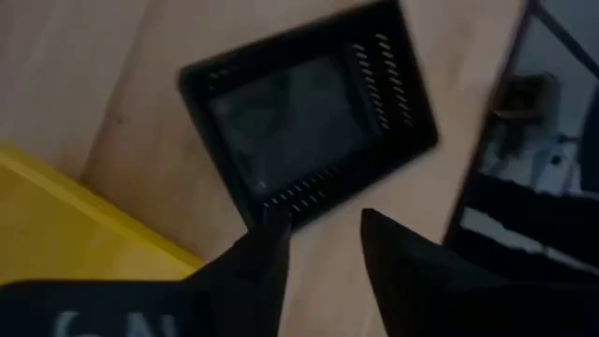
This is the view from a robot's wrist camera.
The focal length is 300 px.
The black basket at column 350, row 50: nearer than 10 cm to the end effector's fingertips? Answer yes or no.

No.

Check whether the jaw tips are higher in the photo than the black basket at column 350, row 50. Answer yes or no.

No.

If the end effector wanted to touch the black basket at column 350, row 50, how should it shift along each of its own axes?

Right by 3.1 cm / up by 6.5 cm / forward by 18.3 cm.

